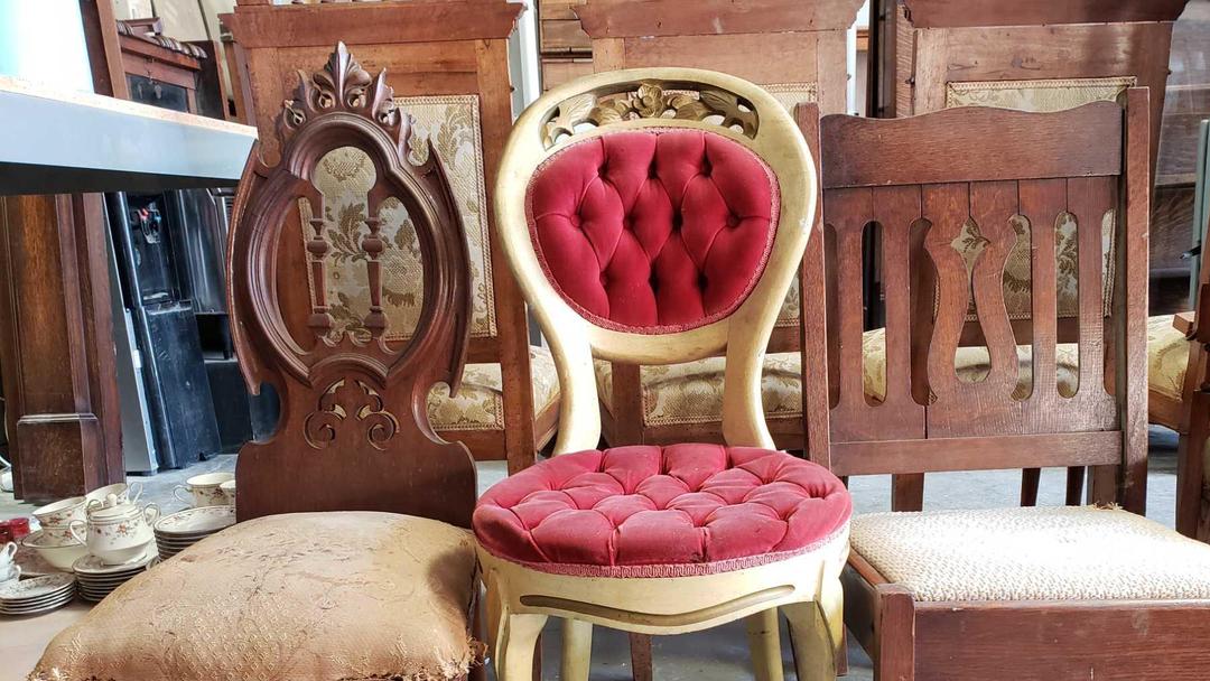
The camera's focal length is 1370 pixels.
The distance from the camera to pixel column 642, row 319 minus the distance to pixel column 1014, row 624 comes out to 0.30 metres.
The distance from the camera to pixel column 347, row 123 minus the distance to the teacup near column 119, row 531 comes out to -0.29 metres.
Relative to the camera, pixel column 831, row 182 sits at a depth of 1.48 metres.
